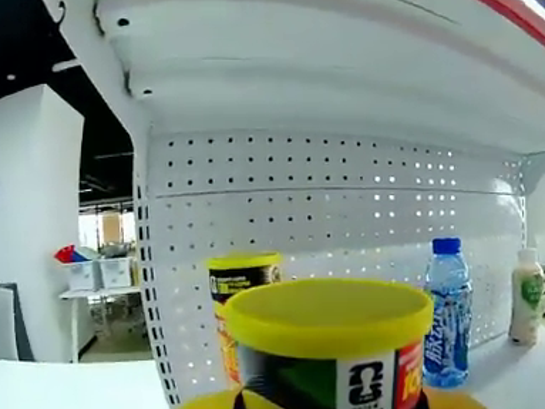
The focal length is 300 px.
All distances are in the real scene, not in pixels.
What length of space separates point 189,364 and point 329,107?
0.34 meters

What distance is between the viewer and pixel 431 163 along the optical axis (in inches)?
16.64

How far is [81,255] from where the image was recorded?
2.11 metres

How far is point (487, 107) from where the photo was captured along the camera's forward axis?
0.27 metres

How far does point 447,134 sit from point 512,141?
0.14 m

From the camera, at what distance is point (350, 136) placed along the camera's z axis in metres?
0.40

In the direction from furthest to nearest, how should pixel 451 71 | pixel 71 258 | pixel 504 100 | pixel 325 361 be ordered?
1. pixel 71 258
2. pixel 504 100
3. pixel 451 71
4. pixel 325 361

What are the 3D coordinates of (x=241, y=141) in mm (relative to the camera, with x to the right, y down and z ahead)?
(-40, -78, 367)

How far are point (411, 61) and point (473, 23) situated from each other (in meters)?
0.07

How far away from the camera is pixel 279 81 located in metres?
0.25

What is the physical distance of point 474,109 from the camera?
27.8 cm

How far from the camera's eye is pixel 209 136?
36.0cm

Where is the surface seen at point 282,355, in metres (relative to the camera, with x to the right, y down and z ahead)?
(0.001, 0.037, 0.068)

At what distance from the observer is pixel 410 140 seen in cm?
41.5

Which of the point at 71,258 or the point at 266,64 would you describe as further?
the point at 71,258

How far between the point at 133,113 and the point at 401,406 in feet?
0.96

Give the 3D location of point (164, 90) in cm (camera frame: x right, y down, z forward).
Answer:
(-10.0, -10.3, 24.5)

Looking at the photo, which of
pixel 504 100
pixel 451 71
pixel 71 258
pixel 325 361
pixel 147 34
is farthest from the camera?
pixel 71 258

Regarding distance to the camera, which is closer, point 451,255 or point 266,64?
point 266,64

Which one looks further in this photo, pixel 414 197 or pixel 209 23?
pixel 414 197

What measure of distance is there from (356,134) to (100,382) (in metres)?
0.91

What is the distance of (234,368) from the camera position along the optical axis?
0.779 ft

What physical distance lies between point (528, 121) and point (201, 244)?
44.8 centimetres
